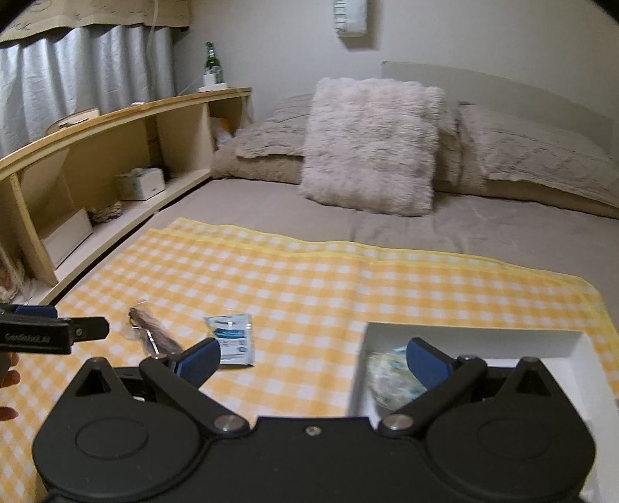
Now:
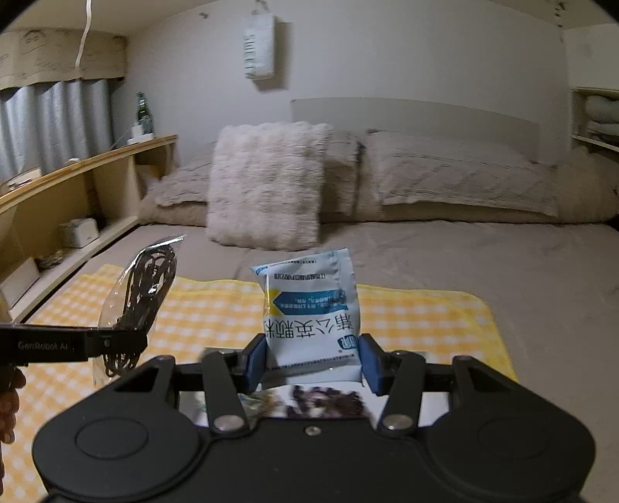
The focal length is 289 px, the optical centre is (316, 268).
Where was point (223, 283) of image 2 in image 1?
[341, 245]
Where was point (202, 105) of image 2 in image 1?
[281, 59]
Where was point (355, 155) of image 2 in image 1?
[454, 125]
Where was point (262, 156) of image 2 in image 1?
[375, 111]
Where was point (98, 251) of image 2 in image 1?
[166, 205]
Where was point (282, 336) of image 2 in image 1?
moved
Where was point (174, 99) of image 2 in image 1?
[248, 51]
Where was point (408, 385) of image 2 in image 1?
on the gripper
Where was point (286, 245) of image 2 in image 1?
[400, 210]
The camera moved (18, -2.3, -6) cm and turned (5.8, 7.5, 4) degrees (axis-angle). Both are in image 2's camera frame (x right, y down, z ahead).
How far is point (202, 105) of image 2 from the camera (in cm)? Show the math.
Match in image 1: (281, 59)
Lens distortion: too large to triangulate
Depth ≈ 107.3 cm
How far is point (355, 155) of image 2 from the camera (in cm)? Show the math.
Match in image 1: (454, 125)
Lens distortion: too large to triangulate
Depth ≈ 93.9 cm
